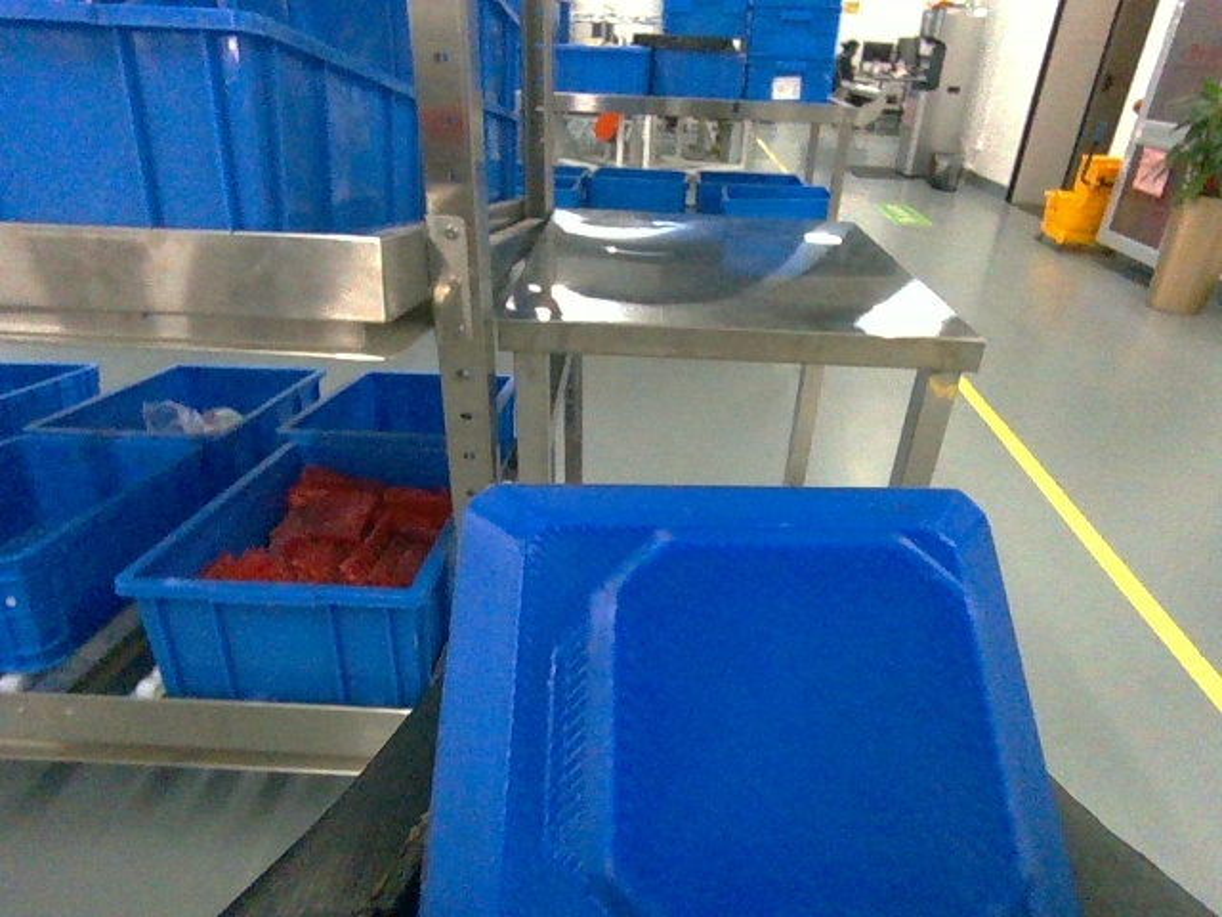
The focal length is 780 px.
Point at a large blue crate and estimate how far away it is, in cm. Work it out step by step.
Pixel: (732, 702)
Edges: (443, 702), (1028, 702)
Span in the image = 1028 - 443 = 585 px
True span: about 4.8 cm
Distance = focal length * true span / span in the image = 780 * 4.8 / 585 = 6.4 cm
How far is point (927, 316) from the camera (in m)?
0.930
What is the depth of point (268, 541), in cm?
117.0
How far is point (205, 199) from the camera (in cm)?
61.3
